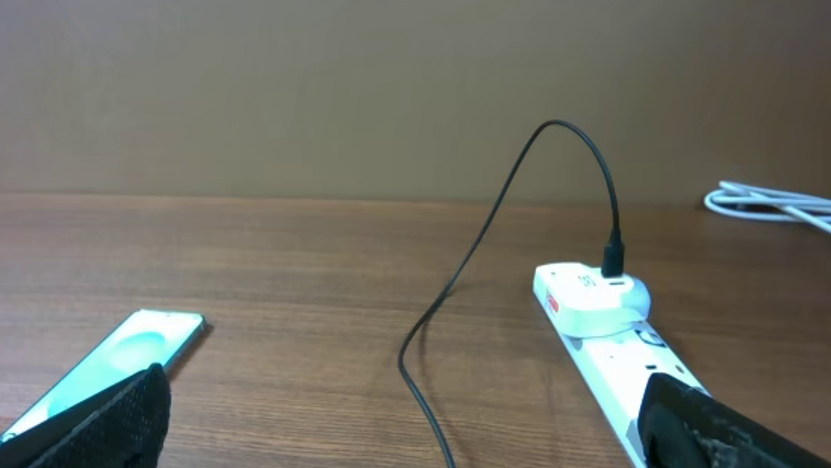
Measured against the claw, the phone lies left.
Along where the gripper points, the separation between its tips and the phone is 24.5 cm.
